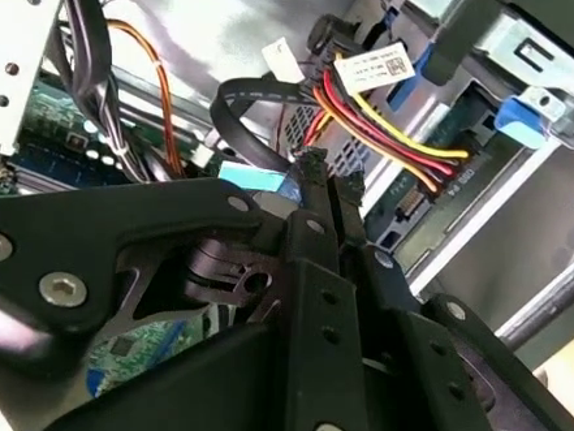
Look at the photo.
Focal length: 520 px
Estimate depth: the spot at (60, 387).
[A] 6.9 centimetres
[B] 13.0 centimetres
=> A
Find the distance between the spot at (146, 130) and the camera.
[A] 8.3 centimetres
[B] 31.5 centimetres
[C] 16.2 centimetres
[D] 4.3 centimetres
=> B
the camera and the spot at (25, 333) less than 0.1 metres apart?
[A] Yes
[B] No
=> A
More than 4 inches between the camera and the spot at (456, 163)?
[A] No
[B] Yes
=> B
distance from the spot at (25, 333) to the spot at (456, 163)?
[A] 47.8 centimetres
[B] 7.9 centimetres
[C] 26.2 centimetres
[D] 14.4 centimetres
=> D
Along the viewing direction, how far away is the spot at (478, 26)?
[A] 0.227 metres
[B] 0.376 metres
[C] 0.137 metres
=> C
